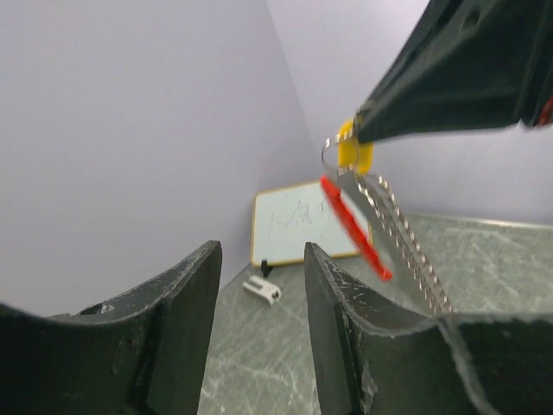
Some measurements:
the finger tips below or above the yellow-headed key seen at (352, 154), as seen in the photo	below
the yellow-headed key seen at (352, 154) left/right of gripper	right
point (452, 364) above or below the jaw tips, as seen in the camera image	below
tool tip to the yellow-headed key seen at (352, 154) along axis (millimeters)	76
